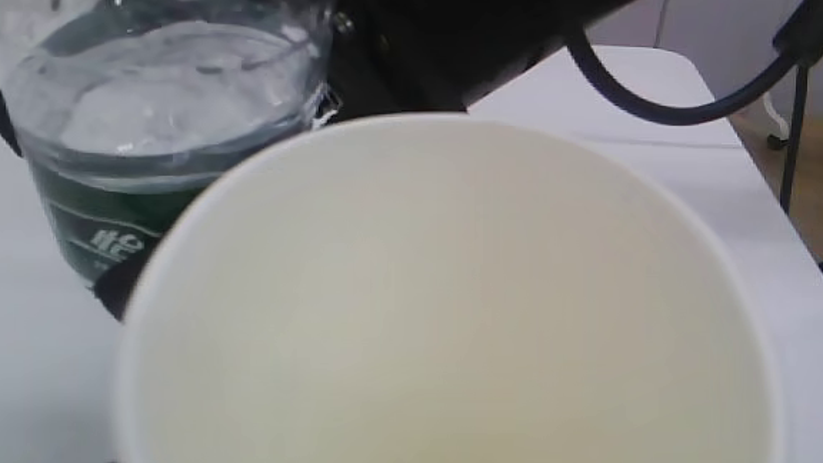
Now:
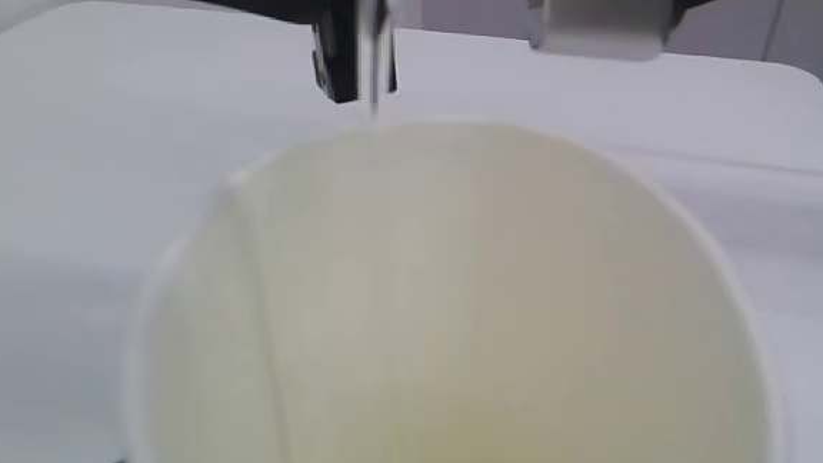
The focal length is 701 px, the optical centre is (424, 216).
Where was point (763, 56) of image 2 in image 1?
[656, 43]
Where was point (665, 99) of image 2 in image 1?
[548, 86]
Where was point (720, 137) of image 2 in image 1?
[599, 121]
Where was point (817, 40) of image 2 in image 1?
[703, 24]
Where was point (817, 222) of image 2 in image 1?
[687, 195]
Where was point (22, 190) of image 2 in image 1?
out of view
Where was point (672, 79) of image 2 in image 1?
[555, 67]
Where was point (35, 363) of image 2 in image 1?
out of view
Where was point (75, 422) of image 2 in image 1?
out of view
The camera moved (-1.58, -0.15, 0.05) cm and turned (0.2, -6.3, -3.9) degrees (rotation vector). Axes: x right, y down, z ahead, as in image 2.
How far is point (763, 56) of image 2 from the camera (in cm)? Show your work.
Match in image 1: (656, 43)
Lens distortion: small
Corrected for the turn = (656, 43) rotated by (-0.2, 6.3, 3.9) degrees = (757, 57)
Disparity in x = 757 − 763 = -6 px, too small to triangulate
Estimated depth ≈ 179.4 cm
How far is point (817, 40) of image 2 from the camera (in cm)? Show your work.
Match in image 1: (703, 24)
Lens distortion: small
Corrected for the turn = (703, 24) rotated by (-0.2, 6.3, 3.9) degrees = (810, 40)
Disparity in x = 810 − 817 = -7 px, too small to triangulate
Estimated depth ≈ 174.1 cm
